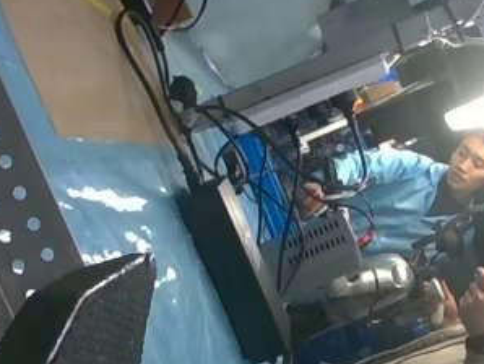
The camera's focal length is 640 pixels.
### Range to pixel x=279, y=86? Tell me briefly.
Maybe 32.9 in.

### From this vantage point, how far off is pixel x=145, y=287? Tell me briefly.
Around 4.1 in.

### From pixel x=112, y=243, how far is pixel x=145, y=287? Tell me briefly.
Approximately 13.8 in.

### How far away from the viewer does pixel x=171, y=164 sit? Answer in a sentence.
It's about 28.7 in away.

